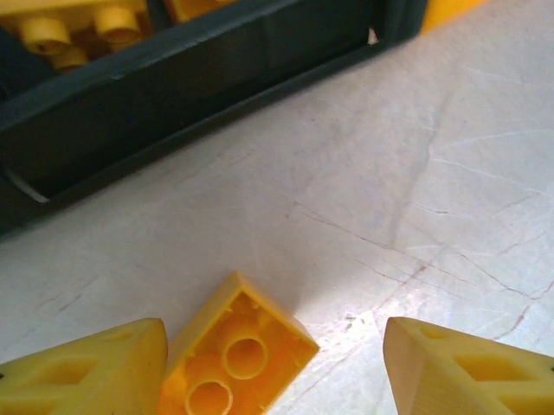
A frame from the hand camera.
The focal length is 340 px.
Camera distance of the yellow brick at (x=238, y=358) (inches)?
3.9 in.
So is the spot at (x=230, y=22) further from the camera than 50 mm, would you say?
Yes.
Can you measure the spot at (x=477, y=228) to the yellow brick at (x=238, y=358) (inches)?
4.2 in.
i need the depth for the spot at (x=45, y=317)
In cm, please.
10.6 cm.
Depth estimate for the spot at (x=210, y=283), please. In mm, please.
116 mm.
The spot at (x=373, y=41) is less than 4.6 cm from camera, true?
No.
